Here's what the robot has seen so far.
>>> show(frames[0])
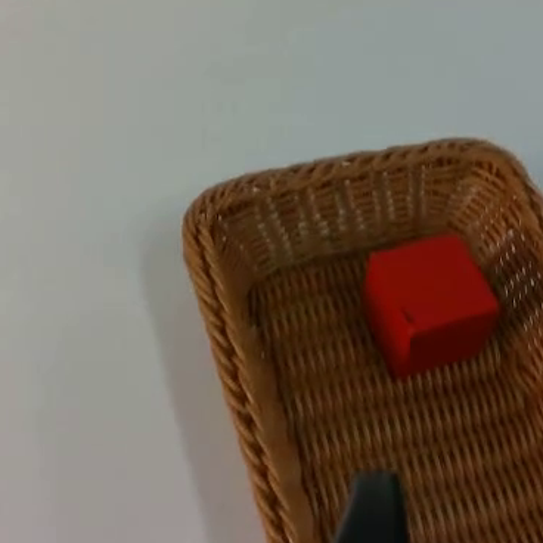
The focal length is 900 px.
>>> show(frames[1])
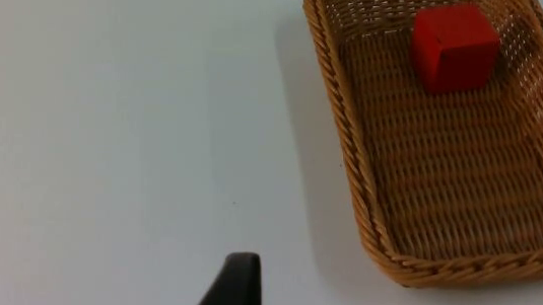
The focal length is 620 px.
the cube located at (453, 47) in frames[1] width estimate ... 0.069 metres
